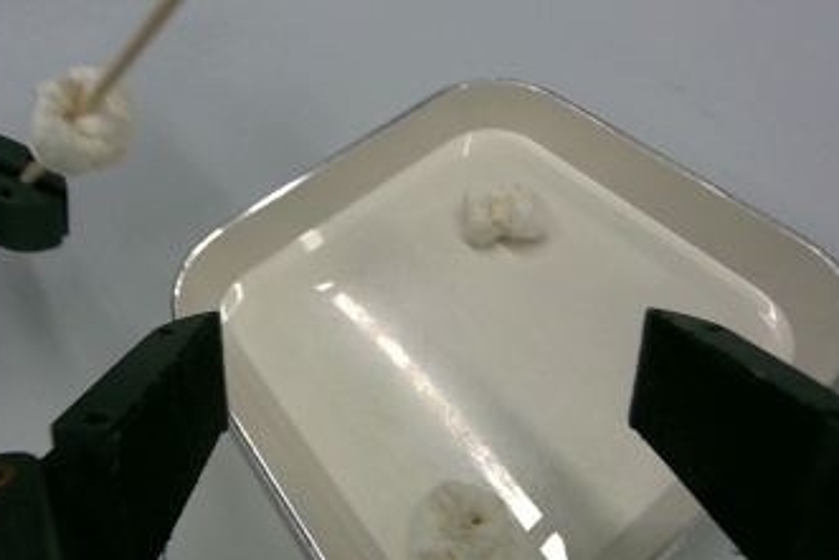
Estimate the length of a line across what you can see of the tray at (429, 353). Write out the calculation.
Actual span ≈ 15.1 cm
Edges: (281, 505), (741, 204)
Apparent span = √((741 − 281)² + (505 − 204)²) = 550 px
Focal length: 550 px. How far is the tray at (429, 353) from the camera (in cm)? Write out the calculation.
Depth = focal length × actual span ÷ apparent span = 550 × 15.1 ÷ 550 = 15.1 cm
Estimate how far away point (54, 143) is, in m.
0.112
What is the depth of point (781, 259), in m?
0.151
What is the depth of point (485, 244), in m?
0.182
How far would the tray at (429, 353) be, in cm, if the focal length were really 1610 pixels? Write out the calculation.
Depth = focal length × actual span ÷ apparent span = 1610 × 15.1 ÷ 550 = 44.2 cm
